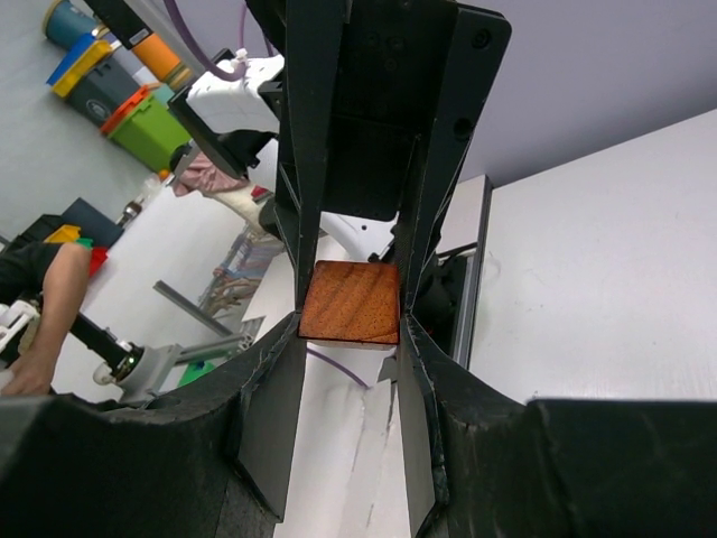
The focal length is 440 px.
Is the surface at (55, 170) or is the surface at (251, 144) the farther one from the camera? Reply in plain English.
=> The surface at (55, 170).
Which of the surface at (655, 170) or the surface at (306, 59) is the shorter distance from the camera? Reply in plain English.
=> The surface at (306, 59) is closer to the camera.
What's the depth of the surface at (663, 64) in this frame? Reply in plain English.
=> The camera is 0.584 m from the surface at (663, 64).
